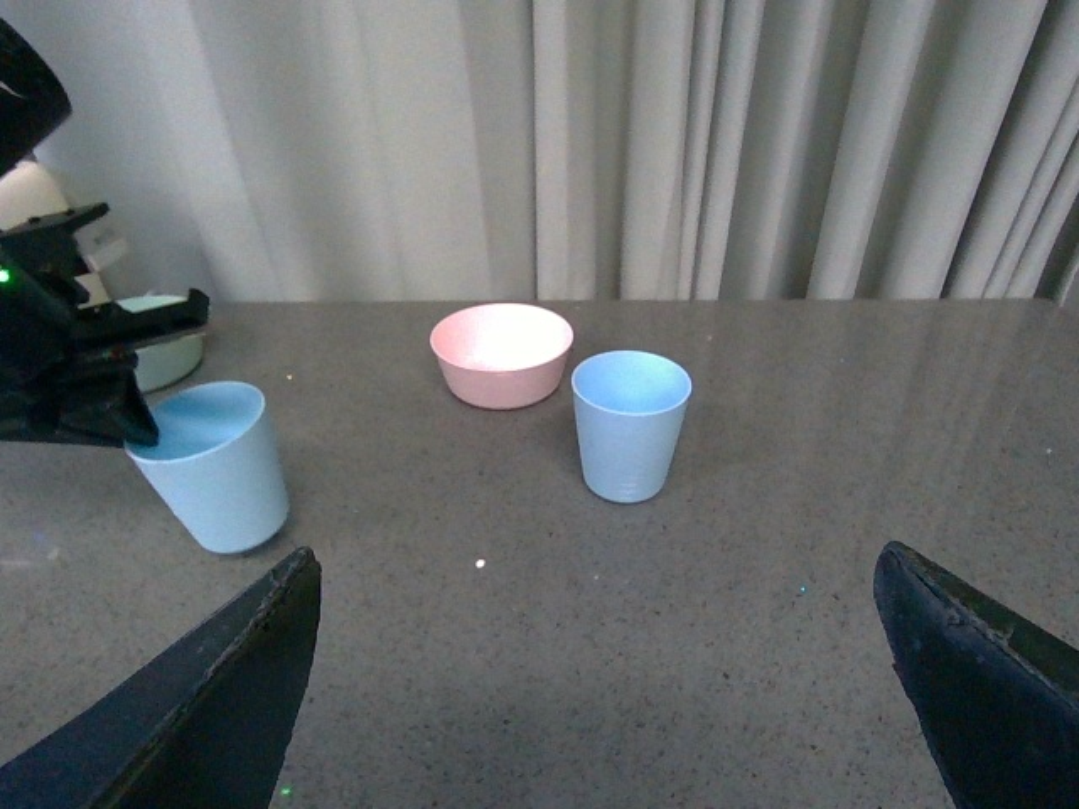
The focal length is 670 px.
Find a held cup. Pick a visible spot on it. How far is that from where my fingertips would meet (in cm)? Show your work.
Where the fingertips would meet: at (592, 563), depth ~ 10.0 cm
Held cup: at (216, 464), depth ~ 35.7 cm
Forward = object depth - fingertip depth = 35.7 - 10.0 = 25.7 cm
Right of the fingertips ~ -18.1 cm
Down from the fingertips ~ 0.5 cm
Total distance = sqrt(forward**2 + right**2 + down**2) = sqrt(25.7**2 + (-18.1)**2 + 0.5**2) = 31.4 cm
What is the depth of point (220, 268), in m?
0.746
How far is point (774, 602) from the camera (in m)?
0.386
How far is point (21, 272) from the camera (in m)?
0.289
